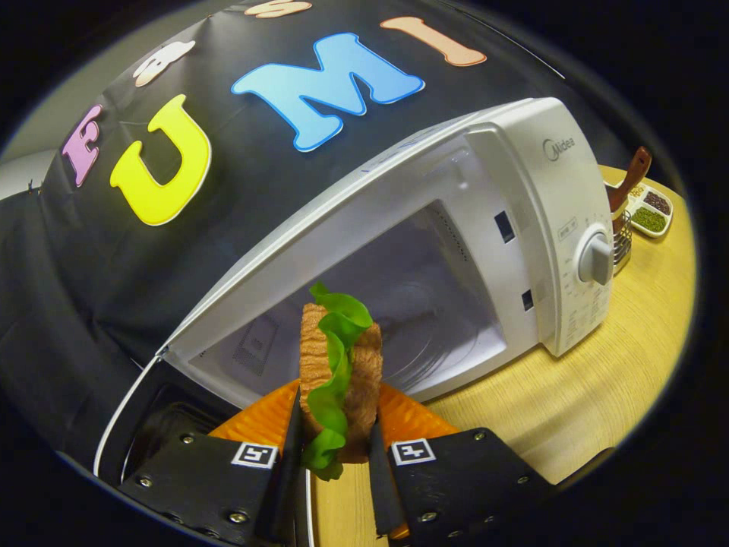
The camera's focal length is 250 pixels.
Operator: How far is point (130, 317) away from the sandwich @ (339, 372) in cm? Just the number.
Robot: 75.1
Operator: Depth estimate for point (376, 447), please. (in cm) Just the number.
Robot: 7.5
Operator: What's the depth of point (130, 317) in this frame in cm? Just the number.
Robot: 44.5
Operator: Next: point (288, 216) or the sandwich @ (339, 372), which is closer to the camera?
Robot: sandwich @ (339, 372)
